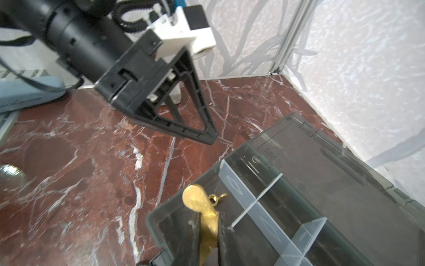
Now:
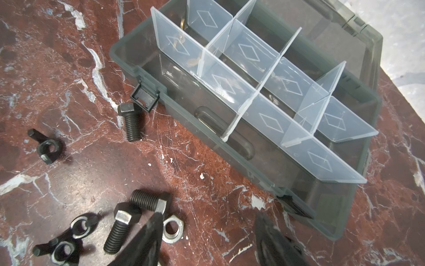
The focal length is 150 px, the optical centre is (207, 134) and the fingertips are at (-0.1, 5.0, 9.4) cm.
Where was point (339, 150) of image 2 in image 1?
out of view
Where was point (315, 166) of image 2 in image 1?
out of view
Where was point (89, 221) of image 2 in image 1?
out of view
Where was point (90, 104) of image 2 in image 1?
[117, 246]
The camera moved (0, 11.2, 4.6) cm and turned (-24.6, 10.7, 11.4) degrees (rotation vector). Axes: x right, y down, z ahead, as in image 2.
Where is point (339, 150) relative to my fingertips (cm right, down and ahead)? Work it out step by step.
In image 1: out of view, so can't triangulate
Depth ≈ 21.2 cm
Right of the camera ≈ 18.9 cm
Down from the camera ≈ 2.2 cm
From the fingertips = (right, down, depth) - fingertips = (18.9, 2.2, 21.2) - (-0.1, 5.0, 9.4) = (19.0, -2.8, 11.8) cm
Between the fingers? no
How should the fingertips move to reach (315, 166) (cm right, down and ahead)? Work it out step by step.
In image 1: out of view, so can't triangulate
Depth ≈ 19.0 cm
Right of the camera ≈ 13.9 cm
Down from the camera ≈ 3.8 cm
From the fingertips = (right, down, depth) - fingertips = (13.9, 3.8, 19.0) - (-0.1, 5.0, 9.4) = (14.0, -1.2, 9.6) cm
Between the fingers? no
